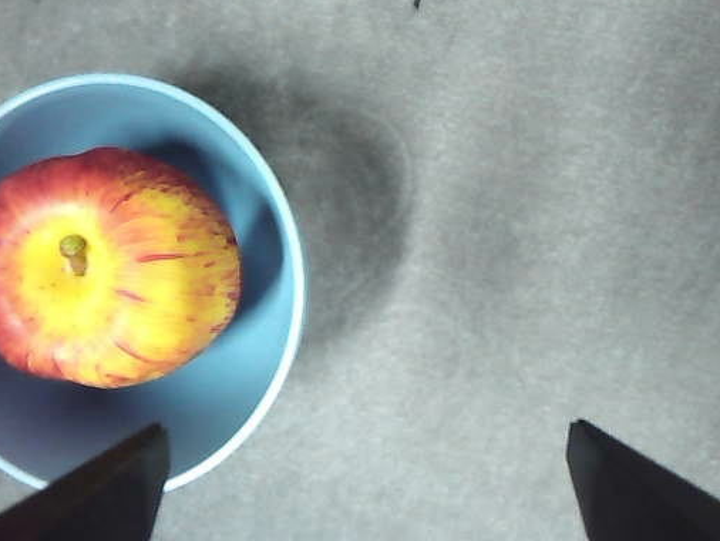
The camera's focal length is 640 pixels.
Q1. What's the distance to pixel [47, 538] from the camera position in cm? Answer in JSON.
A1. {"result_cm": 8}

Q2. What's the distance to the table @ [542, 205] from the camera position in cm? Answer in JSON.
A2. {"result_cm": 22}

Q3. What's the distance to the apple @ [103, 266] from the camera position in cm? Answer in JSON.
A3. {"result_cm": 18}

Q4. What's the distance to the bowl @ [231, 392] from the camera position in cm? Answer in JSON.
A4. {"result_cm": 21}

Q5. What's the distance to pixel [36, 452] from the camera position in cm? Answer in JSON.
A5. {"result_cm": 19}

